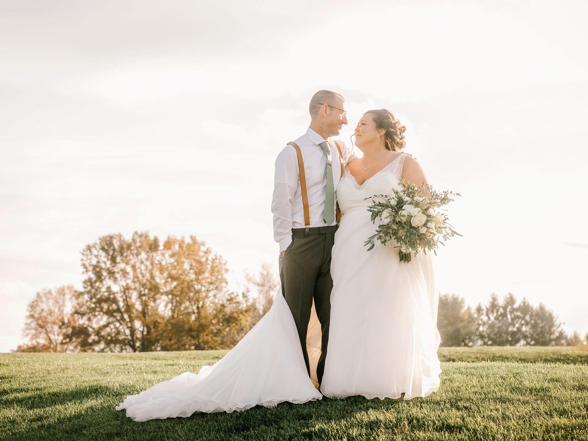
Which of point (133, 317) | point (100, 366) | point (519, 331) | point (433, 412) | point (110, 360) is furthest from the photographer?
point (519, 331)

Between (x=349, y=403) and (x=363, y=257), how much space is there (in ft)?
4.75

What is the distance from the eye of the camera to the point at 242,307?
28.6 meters

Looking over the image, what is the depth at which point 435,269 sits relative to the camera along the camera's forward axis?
17.7ft

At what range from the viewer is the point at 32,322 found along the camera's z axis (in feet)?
103

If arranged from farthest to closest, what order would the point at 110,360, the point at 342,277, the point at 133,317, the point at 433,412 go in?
the point at 133,317 > the point at 110,360 > the point at 342,277 > the point at 433,412

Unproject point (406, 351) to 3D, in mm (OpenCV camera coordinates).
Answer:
(1131, 1314, 4791)

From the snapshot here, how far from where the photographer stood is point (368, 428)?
3.93 meters

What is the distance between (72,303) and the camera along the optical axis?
3123cm

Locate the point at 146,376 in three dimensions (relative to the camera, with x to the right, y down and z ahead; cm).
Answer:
(-230, 242, 747)

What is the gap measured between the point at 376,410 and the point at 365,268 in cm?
140

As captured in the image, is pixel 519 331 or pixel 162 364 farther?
pixel 519 331

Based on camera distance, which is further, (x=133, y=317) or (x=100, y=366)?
(x=133, y=317)

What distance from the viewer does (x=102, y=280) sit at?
28127 mm

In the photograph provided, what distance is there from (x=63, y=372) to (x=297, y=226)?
5.92 metres

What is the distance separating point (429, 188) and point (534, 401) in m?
2.26

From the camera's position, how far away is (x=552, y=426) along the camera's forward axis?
376 cm

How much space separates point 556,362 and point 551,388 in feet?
21.2

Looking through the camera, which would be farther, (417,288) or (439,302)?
(439,302)

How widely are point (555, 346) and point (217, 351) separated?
9840 mm

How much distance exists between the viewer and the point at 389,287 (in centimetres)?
496

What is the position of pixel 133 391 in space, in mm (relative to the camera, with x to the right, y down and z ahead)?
(-2090, 2237, 6282)

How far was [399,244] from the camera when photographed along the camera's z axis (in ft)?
15.7
